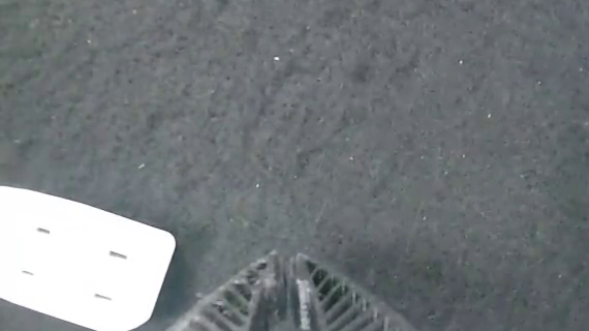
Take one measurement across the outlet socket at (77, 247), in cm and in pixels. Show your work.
True size ≈ 3.2 cm
Edges: (54, 317), (91, 207)
Apparent size = √((91 - 54)² + (317 - 207)²) = 116 px
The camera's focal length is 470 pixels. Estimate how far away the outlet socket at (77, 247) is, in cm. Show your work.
Depth = focal length · true size / apparent size = 470 · 3.2 / 116 = 13.0 cm
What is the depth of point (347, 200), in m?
0.146
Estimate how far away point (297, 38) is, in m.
0.149
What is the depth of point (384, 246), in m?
0.146
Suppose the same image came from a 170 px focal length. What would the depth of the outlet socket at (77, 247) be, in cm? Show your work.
Depth = focal length · true size / apparent size = 170 · 3.2 / 116 = 4.7 cm
